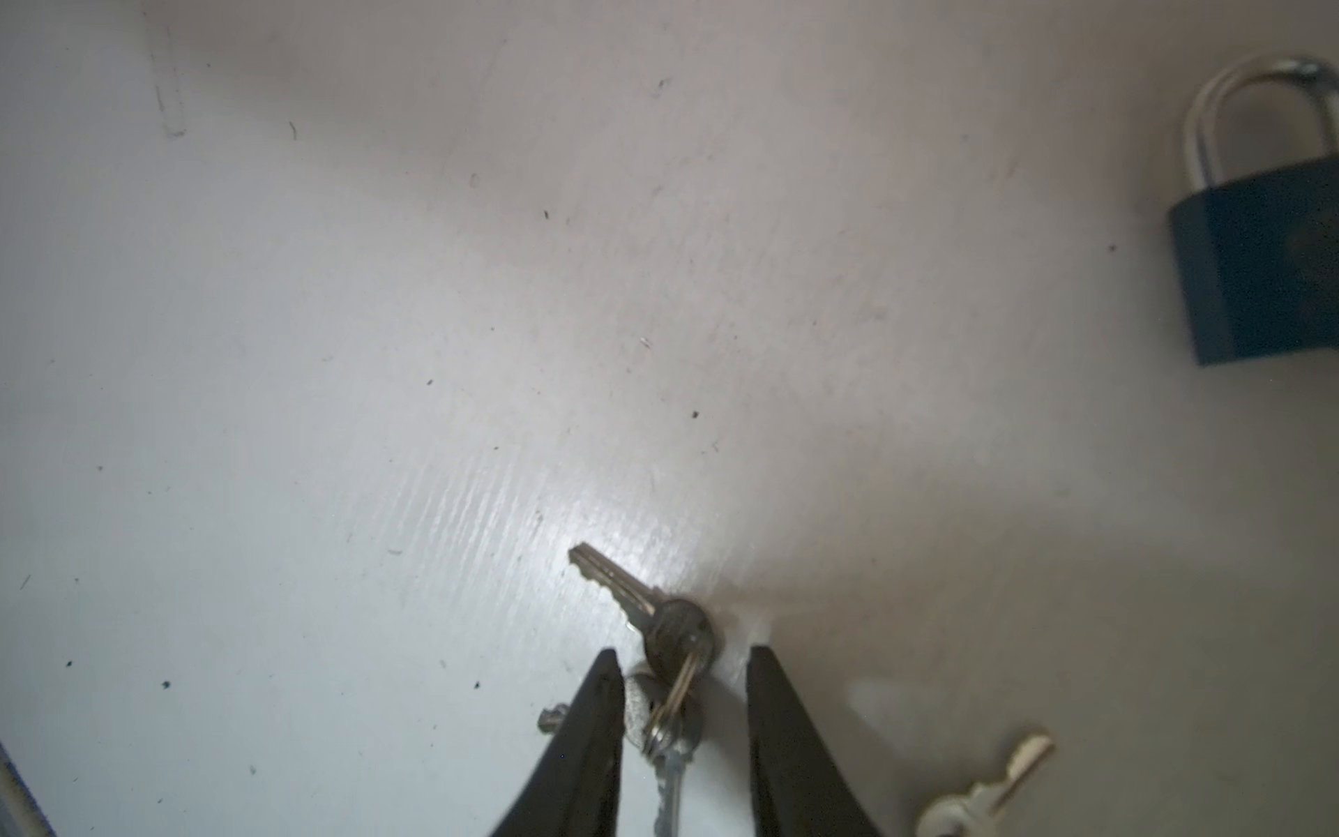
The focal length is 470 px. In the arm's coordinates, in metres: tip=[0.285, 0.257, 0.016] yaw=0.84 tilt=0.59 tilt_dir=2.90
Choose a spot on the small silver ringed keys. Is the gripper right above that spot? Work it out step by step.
Small silver ringed keys: at (671, 636)
Spot straight below the gripper: (690, 658)
Gap right in the image: about -0.005 m
Gap up in the image: about 0.004 m
Image right, in the arm's axes = (cos(yaw), sin(yaw)) = (cos(0.84), sin(0.84)) = (0.667, 0.745)
Image up, in the arm's axes = (-sin(yaw), cos(yaw)) = (-0.745, 0.667)
Move = gap right * image right + gap up * image up = -0.005 * (0.667, 0.745) + 0.004 * (-0.745, 0.667) = (-0.006, -0.001) m
New position = tip + move = (0.285, 0.257) + (-0.006, -0.001) = (0.279, 0.256) m
Length of the move = sqrt((-0.006)^2 + (-0.001)^2) = 0.006 m
Lined up (within 0.02 m)? 0.006 < 0.02, so yes
